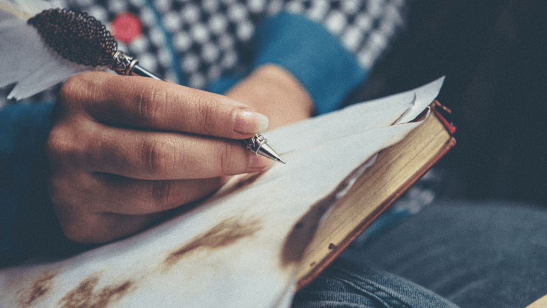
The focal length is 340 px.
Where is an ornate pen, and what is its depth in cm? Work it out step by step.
Position in the image: (104, 52)
Opposite edges: (36, 15), (283, 161)
Apparent size = √((283 − 36)² + (161 − 15)²) = 287 px
Physical size ≈ 11.5 cm
Depth = focal length × physical size ÷ apparent size = 340 × 11.5 ÷ 287 = 13.6 cm
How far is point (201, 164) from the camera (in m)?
0.122
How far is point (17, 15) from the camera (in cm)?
13.8
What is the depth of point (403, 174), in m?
0.107
